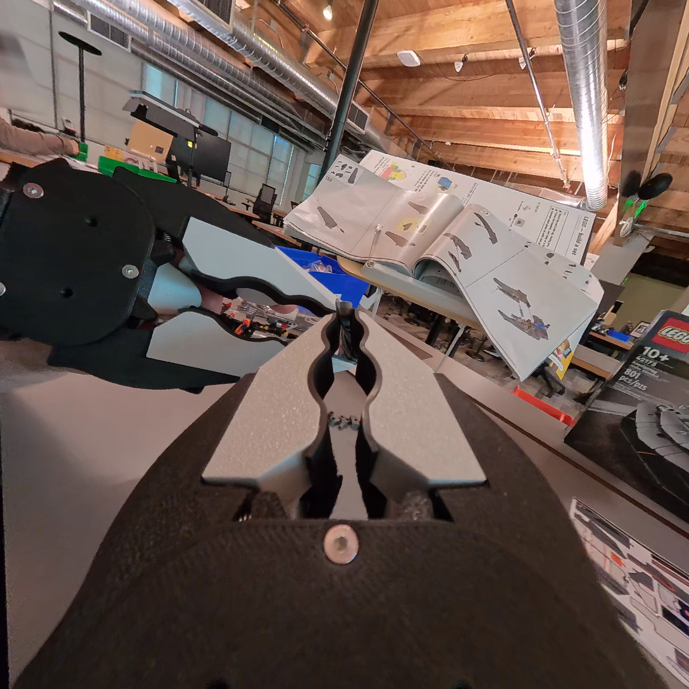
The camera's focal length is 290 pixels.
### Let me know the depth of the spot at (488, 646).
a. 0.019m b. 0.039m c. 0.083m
b.

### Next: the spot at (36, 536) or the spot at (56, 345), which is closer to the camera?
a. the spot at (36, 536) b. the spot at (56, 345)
b.

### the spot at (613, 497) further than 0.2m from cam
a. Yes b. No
a.

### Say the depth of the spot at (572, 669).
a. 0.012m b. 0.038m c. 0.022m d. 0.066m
b.

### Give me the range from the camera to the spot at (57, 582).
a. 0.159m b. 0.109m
a.

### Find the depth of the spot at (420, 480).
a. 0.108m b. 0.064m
b.

